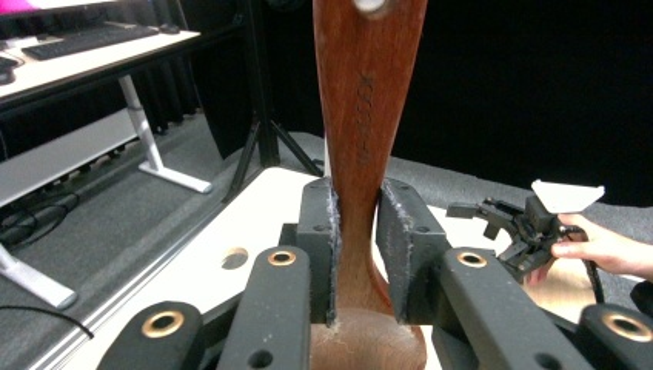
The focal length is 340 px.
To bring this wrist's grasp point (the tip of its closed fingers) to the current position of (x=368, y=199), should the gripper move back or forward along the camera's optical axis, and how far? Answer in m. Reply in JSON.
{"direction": "back", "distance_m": 0.019}

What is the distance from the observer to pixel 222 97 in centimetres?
161.7

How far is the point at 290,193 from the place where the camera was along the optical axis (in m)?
0.677

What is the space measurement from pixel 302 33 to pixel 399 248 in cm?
155.6

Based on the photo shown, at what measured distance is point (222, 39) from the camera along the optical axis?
136.7cm

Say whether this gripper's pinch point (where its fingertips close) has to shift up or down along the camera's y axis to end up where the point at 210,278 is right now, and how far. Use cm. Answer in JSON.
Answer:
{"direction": "down", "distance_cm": 13.4}

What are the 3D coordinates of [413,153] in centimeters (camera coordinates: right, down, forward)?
(39.7, -14.6, 153.3)

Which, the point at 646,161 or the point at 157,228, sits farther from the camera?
the point at 157,228

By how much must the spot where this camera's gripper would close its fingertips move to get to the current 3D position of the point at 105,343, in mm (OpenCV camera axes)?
(-295, 196, 314)

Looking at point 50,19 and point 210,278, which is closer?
point 210,278

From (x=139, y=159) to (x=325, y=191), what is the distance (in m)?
2.334

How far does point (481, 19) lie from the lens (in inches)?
44.13

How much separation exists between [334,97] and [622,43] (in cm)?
135.8

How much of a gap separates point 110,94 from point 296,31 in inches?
45.88

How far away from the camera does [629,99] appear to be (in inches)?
42.84

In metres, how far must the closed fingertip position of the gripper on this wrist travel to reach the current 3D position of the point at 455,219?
0.541

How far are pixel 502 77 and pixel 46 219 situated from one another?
2.165 metres

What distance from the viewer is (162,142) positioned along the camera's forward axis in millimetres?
2277

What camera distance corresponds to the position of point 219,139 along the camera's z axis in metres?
1.714

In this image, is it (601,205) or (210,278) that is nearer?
(210,278)

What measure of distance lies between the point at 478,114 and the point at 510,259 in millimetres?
1051

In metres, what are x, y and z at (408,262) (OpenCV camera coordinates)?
(0.019, 0.018, 0.076)

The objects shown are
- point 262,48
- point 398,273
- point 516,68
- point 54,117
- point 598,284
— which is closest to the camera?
point 398,273

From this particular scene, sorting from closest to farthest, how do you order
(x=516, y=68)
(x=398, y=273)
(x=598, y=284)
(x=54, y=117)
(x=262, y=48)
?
(x=398, y=273)
(x=598, y=284)
(x=516, y=68)
(x=262, y=48)
(x=54, y=117)

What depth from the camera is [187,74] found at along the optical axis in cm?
248.1

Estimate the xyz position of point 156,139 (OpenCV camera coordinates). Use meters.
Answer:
(-1.187, -0.318, 2.319)

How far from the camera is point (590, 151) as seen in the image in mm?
1223
